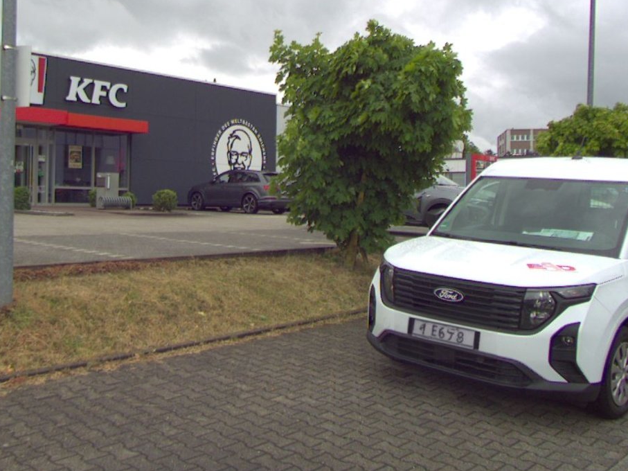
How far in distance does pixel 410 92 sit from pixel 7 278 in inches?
186

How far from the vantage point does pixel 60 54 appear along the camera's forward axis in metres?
24.9

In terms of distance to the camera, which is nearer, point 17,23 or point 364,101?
point 17,23

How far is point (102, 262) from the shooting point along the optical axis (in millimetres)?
6813

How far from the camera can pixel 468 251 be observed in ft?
17.7

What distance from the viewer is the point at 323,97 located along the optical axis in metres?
9.01

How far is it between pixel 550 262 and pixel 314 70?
5.15 meters

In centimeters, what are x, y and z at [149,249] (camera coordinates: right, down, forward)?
(-223, 19, 911)

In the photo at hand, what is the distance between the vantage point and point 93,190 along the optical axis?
81.9 ft

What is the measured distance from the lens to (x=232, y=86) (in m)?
32.6

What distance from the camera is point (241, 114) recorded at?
32874 millimetres

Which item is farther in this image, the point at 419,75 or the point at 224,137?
the point at 224,137

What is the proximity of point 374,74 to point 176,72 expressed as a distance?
2294 cm

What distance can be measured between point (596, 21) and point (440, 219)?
11688 millimetres

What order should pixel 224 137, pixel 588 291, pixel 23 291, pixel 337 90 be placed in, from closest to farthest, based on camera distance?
1. pixel 588 291
2. pixel 23 291
3. pixel 337 90
4. pixel 224 137

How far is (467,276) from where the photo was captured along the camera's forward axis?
5014 mm

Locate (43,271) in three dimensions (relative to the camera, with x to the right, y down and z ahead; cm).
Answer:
(-257, 35, 627)

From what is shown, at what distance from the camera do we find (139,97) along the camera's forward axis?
28.0 meters

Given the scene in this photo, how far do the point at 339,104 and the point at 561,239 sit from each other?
142 inches

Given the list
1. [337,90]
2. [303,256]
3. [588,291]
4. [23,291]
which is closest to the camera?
[588,291]

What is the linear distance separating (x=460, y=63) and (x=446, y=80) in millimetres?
266

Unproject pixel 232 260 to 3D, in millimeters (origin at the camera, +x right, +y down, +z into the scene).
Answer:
(-988, 300, 8312)

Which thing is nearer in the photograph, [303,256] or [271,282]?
[271,282]
